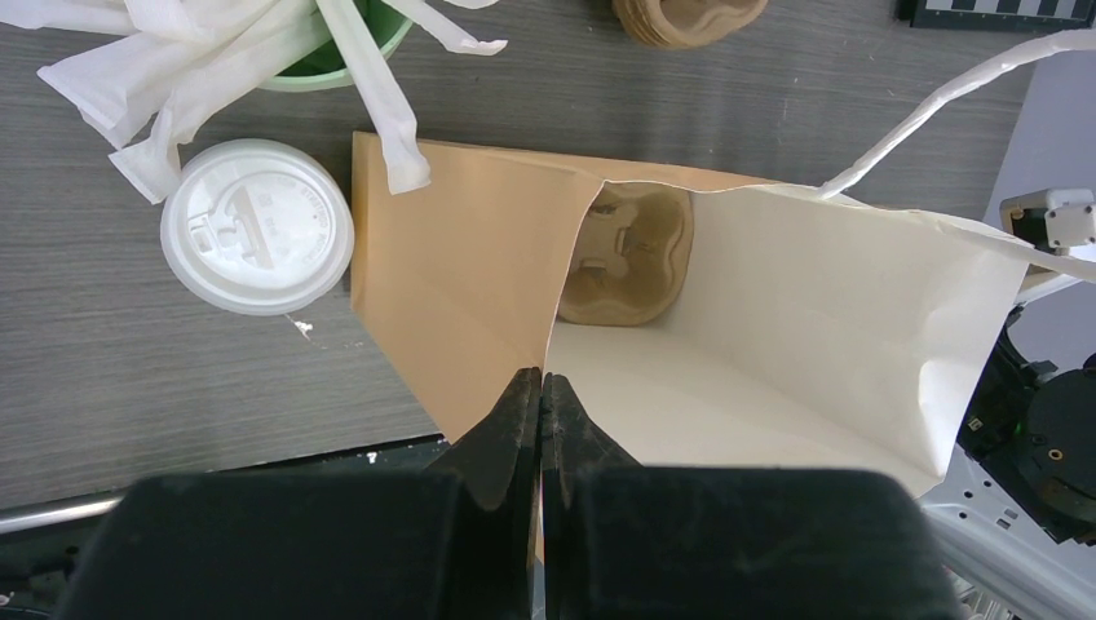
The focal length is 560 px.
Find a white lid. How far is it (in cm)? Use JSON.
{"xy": [256, 229], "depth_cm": 30.2}
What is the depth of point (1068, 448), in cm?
24.7
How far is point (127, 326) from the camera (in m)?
0.33
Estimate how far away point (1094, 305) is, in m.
0.64
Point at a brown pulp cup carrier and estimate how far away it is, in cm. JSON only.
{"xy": [675, 25], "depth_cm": 33.7}
